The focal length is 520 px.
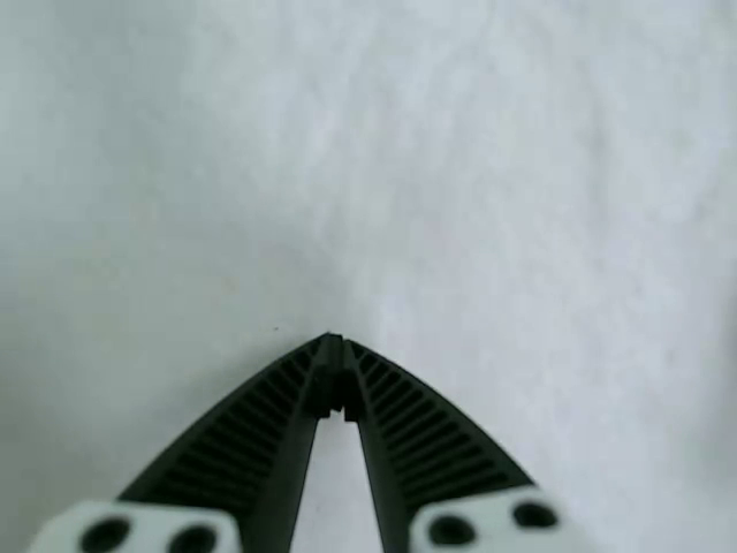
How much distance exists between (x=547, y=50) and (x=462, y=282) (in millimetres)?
58

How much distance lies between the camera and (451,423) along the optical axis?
96mm

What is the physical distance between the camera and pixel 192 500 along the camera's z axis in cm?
8.0

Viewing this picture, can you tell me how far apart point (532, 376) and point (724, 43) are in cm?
8.9

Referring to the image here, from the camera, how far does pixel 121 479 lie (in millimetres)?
141

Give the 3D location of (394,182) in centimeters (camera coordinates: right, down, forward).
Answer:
(0.6, -2.3, 12.8)

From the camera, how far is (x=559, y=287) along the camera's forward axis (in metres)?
0.126

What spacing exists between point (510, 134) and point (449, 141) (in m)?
0.014

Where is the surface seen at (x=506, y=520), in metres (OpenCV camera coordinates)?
(0.019, 0.034, 0.073)

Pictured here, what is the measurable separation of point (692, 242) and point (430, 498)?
0.089m

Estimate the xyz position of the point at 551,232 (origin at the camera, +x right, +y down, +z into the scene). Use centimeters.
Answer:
(4.4, -1.1, 12.5)

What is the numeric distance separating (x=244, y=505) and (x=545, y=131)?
102 millimetres

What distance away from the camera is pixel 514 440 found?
0.129 meters

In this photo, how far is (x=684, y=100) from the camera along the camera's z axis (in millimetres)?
120

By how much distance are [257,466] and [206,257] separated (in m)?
0.064

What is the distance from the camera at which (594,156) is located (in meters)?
0.123

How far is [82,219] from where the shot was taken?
13.8 centimetres

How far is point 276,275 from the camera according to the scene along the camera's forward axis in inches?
5.23
